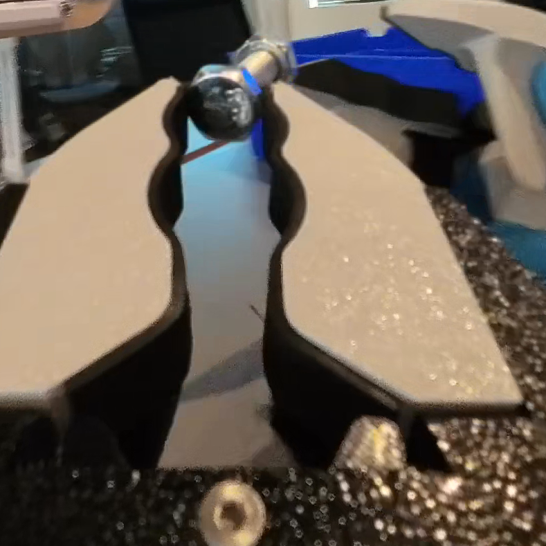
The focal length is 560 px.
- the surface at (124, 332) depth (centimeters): 7.3
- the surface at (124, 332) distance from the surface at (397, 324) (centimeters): 3.5
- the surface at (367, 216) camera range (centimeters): 9.1
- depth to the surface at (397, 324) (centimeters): 7.7
